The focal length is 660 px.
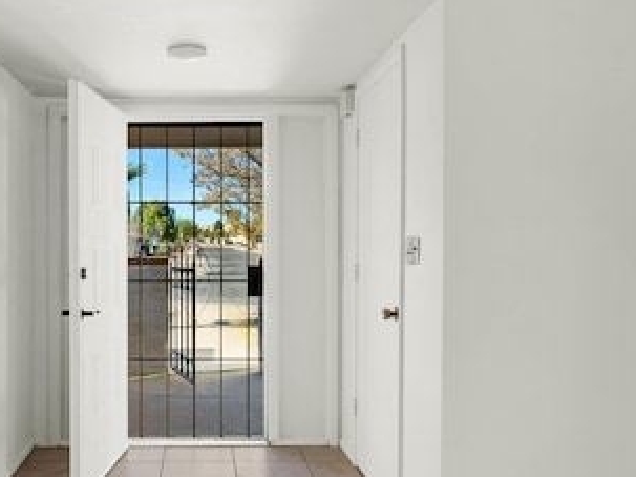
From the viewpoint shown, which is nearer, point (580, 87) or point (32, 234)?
point (580, 87)

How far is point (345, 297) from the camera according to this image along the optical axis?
158 inches

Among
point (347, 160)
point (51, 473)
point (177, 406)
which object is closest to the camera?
point (51, 473)

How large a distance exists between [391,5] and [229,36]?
0.68 meters

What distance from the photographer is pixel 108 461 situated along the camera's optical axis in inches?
134

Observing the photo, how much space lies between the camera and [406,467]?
2913 mm

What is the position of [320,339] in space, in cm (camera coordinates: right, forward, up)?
(-1, 414, -63)

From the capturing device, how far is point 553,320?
101 inches

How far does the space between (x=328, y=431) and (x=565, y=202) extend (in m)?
2.18

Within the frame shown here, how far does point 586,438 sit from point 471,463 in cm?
43

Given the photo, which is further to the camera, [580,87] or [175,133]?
[175,133]

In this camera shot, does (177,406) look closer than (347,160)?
No

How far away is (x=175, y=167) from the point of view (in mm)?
5713

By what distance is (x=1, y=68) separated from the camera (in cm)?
313

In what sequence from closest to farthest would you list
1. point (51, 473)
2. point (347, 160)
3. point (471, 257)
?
point (471, 257)
point (51, 473)
point (347, 160)

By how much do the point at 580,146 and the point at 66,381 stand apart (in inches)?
120

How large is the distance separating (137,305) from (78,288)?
3.31m

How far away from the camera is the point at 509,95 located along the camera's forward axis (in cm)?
256

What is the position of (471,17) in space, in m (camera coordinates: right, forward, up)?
(0.53, 2.55, 0.80)

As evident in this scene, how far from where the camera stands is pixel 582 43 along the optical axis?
2617mm

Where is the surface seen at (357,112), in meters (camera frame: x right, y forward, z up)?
(0.20, 3.79, 0.70)

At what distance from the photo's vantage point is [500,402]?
253 centimetres

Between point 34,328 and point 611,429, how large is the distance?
3009mm
